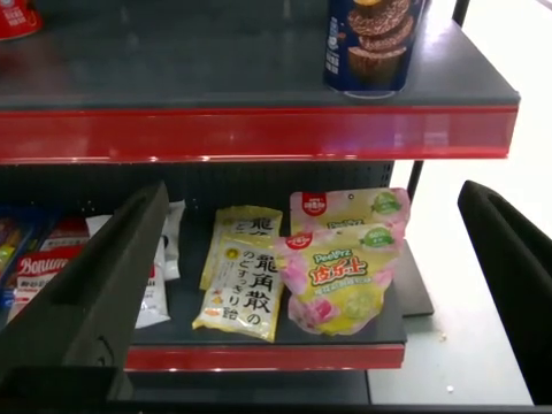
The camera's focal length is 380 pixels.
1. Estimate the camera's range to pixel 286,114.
0.28 meters
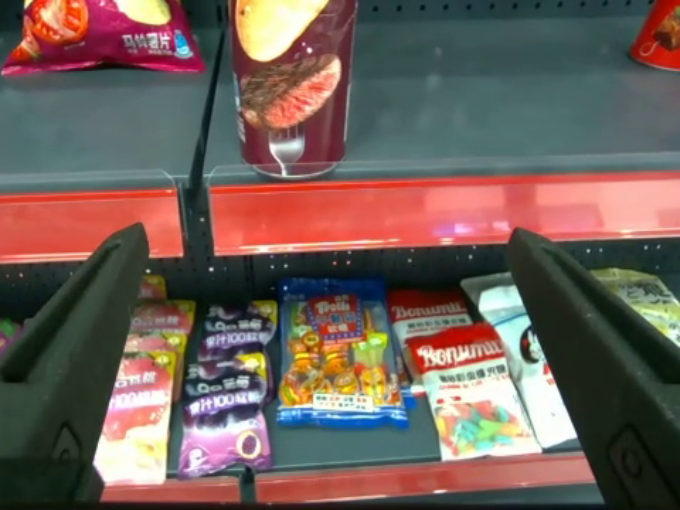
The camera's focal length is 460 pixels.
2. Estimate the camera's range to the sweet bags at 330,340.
0.64 meters
